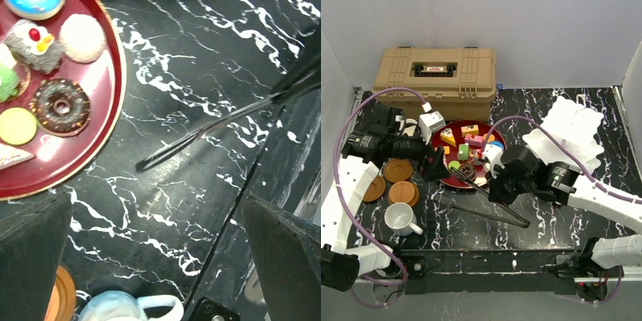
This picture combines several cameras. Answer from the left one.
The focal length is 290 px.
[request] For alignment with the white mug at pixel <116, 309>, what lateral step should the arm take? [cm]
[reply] 4.5 to the left
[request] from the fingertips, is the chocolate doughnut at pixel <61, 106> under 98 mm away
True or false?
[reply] False
